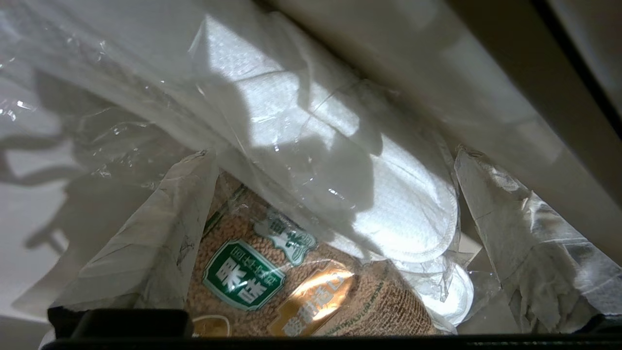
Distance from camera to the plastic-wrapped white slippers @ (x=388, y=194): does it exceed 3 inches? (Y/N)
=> Y
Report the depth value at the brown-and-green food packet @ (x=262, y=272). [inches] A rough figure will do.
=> 6
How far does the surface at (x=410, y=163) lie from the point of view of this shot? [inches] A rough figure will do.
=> 7
